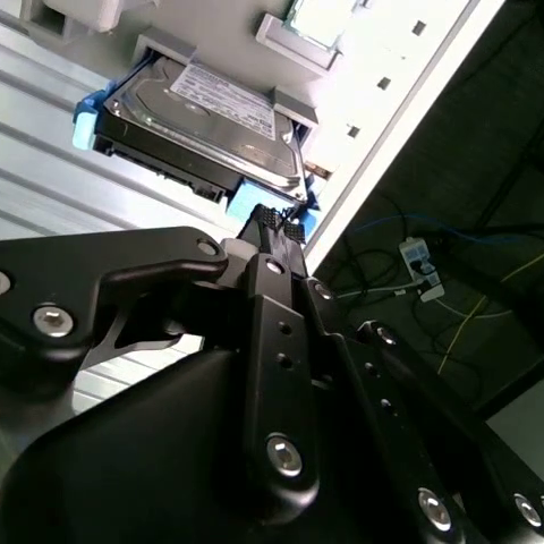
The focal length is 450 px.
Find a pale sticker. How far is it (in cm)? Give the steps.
Location: (247, 108)
Edges: (179, 76), (275, 122)
Apparent span = √((275 - 179)² + (122 - 76)²) = 106 px
True span ≈ 6.1 cm
Distance = focal length · true span / apparent span = 450 · 6.1 / 106 = 25.9 cm
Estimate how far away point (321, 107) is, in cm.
32.5
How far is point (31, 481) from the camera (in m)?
0.05
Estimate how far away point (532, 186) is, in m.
1.16
